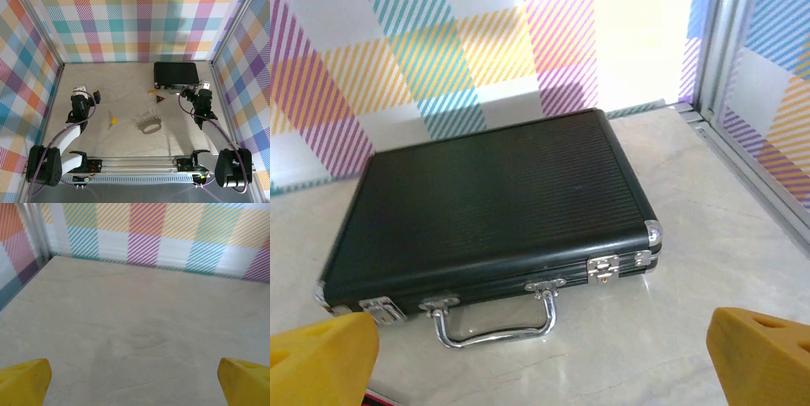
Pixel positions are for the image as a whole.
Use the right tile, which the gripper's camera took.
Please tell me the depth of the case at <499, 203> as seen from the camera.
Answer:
0.310 metres.
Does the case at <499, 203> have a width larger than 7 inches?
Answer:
Yes.
